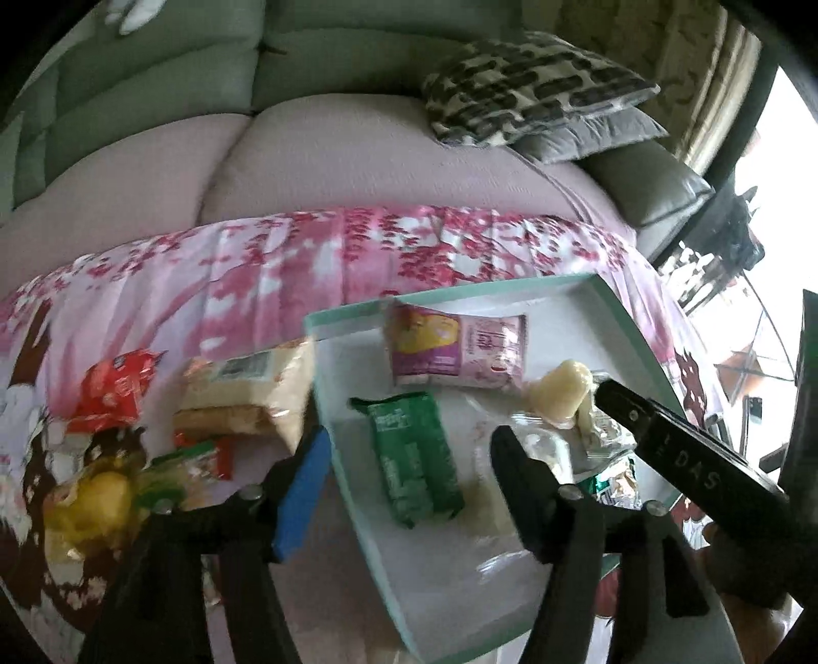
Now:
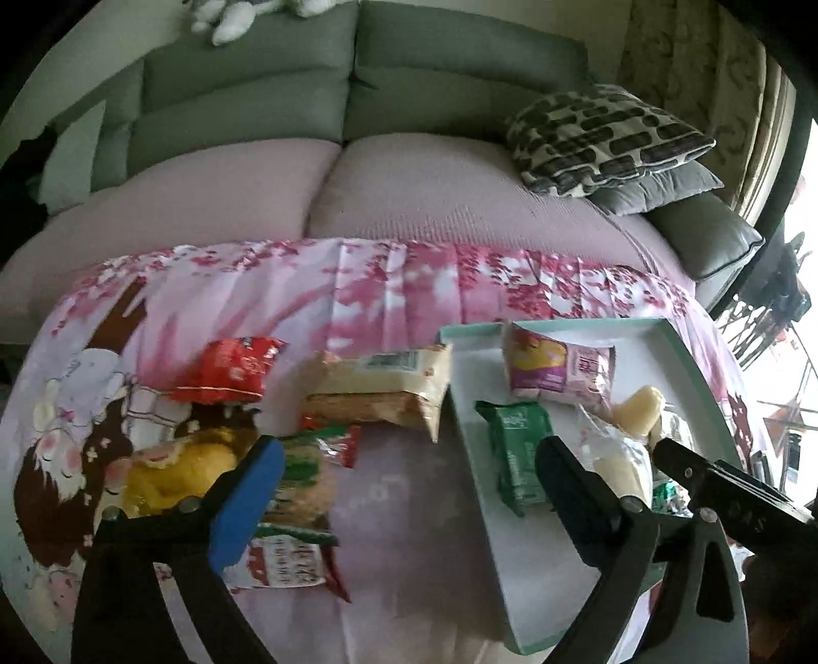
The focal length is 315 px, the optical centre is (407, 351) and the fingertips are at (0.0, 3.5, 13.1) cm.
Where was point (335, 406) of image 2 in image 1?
[198, 422]
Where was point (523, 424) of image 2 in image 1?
[402, 422]
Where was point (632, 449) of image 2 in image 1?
[548, 439]
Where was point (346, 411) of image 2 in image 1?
[208, 426]
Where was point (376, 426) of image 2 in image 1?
[245, 436]
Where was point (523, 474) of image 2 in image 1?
[404, 482]
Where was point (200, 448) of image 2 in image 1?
[91, 481]
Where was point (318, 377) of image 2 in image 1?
[181, 391]
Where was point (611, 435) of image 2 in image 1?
[521, 424]
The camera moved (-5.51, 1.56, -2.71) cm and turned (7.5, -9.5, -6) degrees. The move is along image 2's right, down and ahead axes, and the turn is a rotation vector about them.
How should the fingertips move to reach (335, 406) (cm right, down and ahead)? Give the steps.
In image 1: (198, 422)
Lens distortion: too large to triangulate
Depth ~ 18.7 cm
Right of the camera = (x - centre x) * depth / focal length = (335 - 407) * 18.7 / 315 = -4.3 cm
Down from the camera = (y - centre y) * depth / focal length = (406 - 351) * 18.7 / 315 = 3.3 cm
Offset = (right, down, depth) - fingertips = (-4.3, 3.3, 18.7) - (0.0, 3.5, 13.1) = (-4.3, -0.2, 5.6) cm
If I closed now, would that point be between the fingertips? no
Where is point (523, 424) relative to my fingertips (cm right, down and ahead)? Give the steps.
In image 1: (402, 422)
Lens distortion: too large to triangulate
Depth ~ 19.2 cm
Right of the camera ~ 7.6 cm
Down from the camera ~ 4.7 cm
Offset = (right, down, depth) - fingertips = (7.6, 4.7, 19.2) - (0.0, 3.5, 13.1) = (7.6, 1.2, 6.1) cm
If I closed now, would that point be between the fingertips? no
